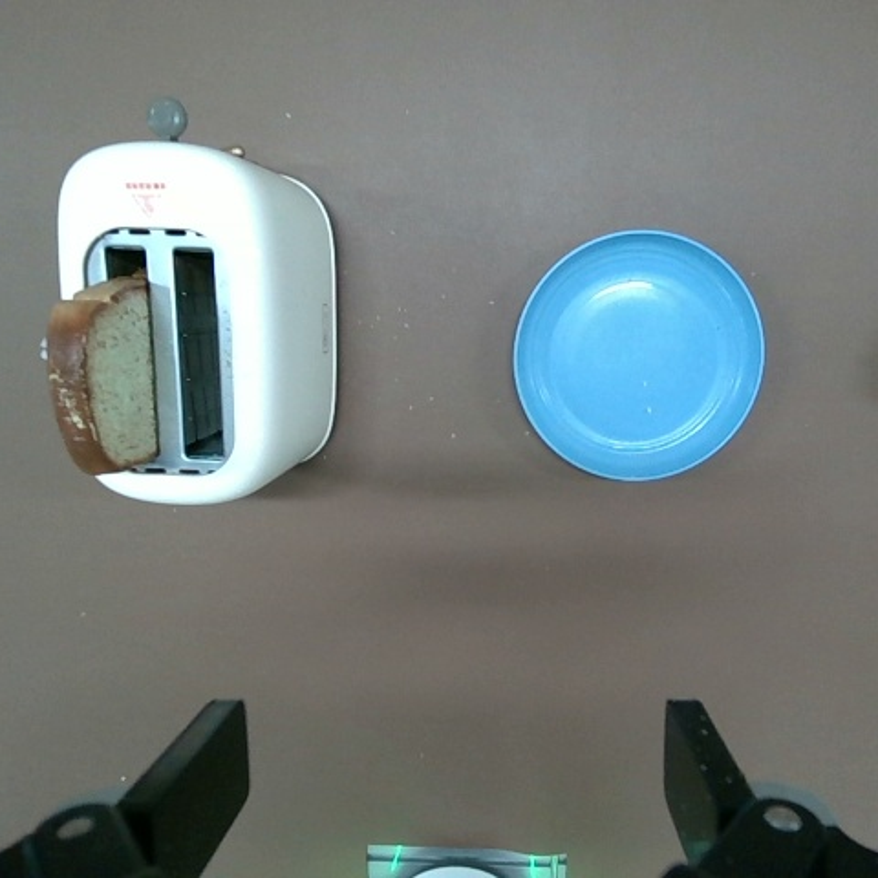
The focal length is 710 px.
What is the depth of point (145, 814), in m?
0.113
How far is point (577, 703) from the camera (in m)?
0.652
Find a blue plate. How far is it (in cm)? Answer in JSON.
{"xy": [637, 342], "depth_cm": 57.8}
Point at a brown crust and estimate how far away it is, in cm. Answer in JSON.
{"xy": [72, 319], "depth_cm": 36.7}
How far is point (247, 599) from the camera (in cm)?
64.0
